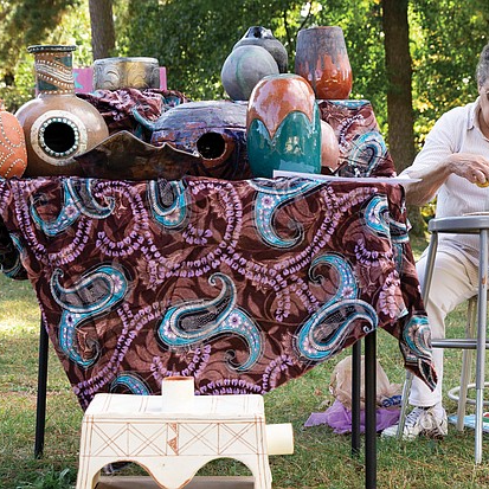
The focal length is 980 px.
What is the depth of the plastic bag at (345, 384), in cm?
395.7
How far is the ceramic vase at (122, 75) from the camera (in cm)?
313.3
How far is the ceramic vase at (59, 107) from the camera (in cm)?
262.5
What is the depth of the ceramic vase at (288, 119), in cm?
257.8
